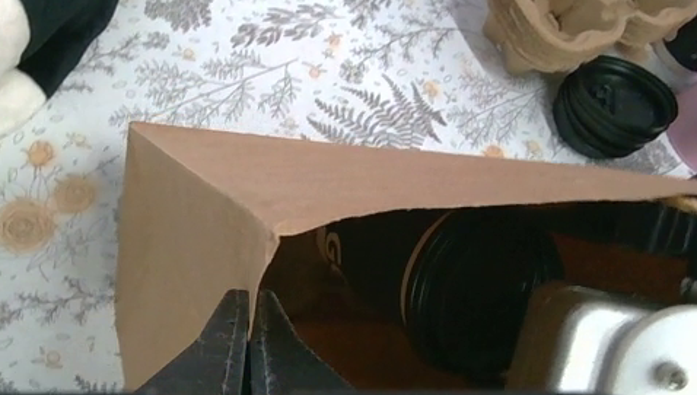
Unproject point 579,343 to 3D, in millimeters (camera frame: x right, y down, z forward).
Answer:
(48, 31, 139)

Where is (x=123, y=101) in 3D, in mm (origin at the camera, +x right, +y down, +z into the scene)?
(-173, -74, 464)

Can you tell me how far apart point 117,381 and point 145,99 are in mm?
213

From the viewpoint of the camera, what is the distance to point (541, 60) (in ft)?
1.862

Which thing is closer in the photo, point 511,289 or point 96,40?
point 511,289

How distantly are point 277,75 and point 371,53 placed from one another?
94 mm

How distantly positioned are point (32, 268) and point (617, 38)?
0.511 meters

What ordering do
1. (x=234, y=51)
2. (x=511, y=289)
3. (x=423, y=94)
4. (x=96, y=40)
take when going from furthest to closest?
(x=423, y=94)
(x=234, y=51)
(x=96, y=40)
(x=511, y=289)

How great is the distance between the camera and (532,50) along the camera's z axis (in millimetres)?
565

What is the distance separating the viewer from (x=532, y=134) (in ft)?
1.966

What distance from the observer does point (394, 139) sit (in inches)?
21.36

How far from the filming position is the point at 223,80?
0.504 meters

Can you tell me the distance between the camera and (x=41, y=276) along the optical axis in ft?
1.291

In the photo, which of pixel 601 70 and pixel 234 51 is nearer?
pixel 234 51

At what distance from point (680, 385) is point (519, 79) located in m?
0.518

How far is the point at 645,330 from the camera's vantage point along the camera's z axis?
0.135 metres

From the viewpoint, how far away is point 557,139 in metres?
0.608

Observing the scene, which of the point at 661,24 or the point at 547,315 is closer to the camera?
the point at 547,315

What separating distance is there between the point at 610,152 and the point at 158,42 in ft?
1.330

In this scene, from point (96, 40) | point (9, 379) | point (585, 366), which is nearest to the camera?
point (585, 366)

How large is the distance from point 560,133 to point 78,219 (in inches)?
17.03

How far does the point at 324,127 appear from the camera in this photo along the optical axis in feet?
1.708

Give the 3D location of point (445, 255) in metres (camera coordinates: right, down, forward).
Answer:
(0.043, 0.027, 0.293)
